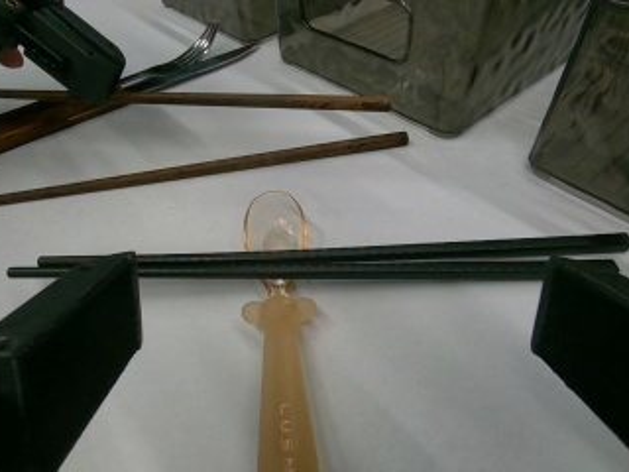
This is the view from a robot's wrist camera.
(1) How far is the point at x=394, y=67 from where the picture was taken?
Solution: 230 millimetres
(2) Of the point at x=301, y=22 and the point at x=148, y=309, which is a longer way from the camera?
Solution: the point at x=301, y=22
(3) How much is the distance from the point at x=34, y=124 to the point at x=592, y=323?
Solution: 293 millimetres
